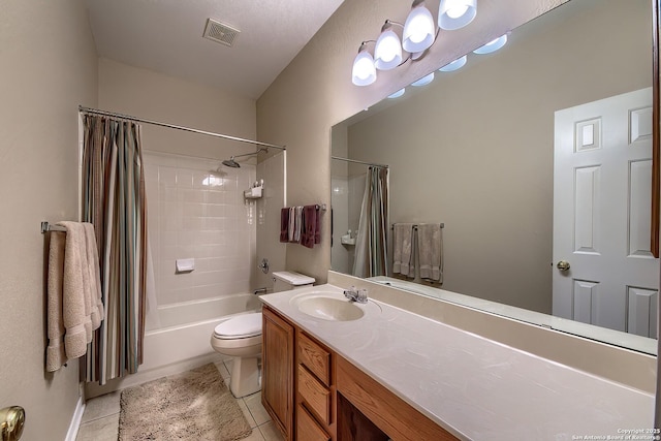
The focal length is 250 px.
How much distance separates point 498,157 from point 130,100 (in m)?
3.09

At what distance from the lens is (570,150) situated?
820mm

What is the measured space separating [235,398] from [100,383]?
2.88ft

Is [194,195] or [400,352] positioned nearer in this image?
[400,352]

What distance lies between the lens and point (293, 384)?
47.4 inches

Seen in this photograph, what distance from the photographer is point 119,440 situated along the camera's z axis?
4.61 feet

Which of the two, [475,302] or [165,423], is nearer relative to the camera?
[475,302]

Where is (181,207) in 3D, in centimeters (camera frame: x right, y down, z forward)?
(-158, -14, 264)

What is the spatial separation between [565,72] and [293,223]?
69.5 inches

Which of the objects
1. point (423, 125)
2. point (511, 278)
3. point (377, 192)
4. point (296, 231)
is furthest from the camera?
point (296, 231)

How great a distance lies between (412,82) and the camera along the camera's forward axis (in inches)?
50.9

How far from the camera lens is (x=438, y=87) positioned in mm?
1186

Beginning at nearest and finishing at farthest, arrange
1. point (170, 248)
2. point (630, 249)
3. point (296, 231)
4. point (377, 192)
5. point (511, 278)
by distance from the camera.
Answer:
point (630, 249) → point (511, 278) → point (377, 192) → point (296, 231) → point (170, 248)

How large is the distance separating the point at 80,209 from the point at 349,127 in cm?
186

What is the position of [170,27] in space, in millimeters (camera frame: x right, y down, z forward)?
(-1239, -1499, 1936)

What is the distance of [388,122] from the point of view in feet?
4.70

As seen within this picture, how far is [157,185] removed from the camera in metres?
2.53

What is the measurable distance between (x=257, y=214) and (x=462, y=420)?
2767 millimetres

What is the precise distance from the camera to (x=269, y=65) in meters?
2.42

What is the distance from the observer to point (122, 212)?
1.75 metres

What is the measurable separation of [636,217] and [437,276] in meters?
0.68

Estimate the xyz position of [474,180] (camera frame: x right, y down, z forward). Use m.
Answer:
(0.63, -0.17, 1.08)

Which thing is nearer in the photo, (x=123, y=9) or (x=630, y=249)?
(x=630, y=249)
